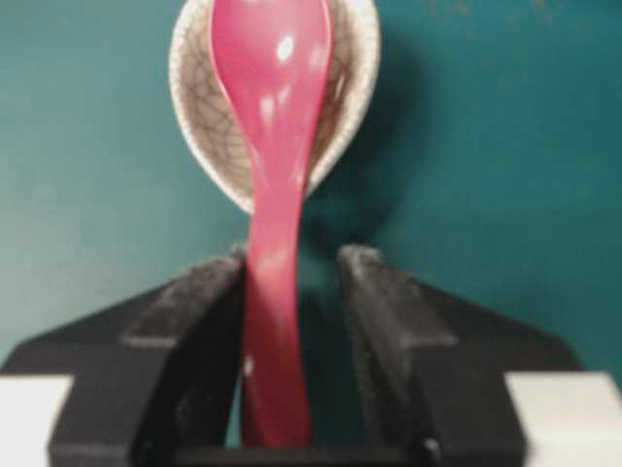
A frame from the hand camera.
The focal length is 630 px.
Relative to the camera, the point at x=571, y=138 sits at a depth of 19.6cm.
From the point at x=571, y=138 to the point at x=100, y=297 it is 15.5cm.
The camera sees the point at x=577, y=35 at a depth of 21.0cm.
